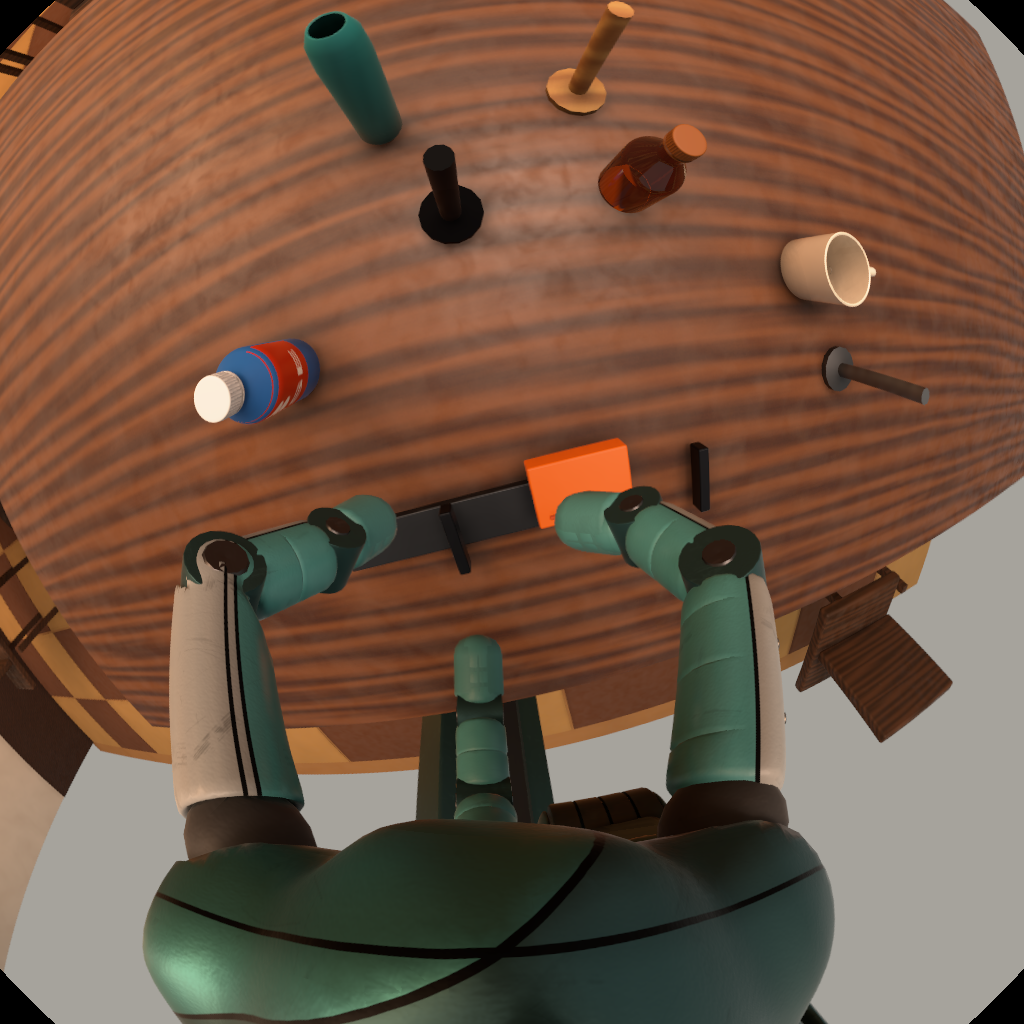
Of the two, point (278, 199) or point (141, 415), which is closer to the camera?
point (278, 199)

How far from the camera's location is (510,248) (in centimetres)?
30.9

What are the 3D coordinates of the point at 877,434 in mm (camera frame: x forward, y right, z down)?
(418, 518, -110)

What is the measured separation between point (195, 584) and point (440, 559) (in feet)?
1.256

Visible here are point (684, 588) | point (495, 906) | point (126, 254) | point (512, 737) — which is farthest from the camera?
point (512, 737)

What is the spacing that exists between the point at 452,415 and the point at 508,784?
12.49 inches

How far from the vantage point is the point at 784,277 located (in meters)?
0.320

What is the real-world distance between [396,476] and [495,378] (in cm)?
13.5

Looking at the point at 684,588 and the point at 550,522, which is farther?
the point at 550,522

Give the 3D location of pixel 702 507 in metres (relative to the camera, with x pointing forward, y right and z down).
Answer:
(0.403, 0.200, -0.005)

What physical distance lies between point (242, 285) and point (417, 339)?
18.8 centimetres

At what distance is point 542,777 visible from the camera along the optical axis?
0.674m

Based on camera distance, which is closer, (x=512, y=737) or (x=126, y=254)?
(x=126, y=254)

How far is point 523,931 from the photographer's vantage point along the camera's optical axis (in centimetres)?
1.5

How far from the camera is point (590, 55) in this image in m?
0.169

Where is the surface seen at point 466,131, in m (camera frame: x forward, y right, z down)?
(0.253, -0.040, -0.334)

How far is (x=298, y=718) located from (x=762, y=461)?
0.765 meters

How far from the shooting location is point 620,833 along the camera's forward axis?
168 millimetres

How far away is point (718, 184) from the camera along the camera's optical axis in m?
0.282

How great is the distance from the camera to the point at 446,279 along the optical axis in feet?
1.040

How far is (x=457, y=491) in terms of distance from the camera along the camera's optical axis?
407 millimetres

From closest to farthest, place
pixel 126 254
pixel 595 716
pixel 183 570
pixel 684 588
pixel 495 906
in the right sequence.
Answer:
pixel 495 906 → pixel 183 570 → pixel 684 588 → pixel 126 254 → pixel 595 716

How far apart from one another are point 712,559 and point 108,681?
3.201 metres
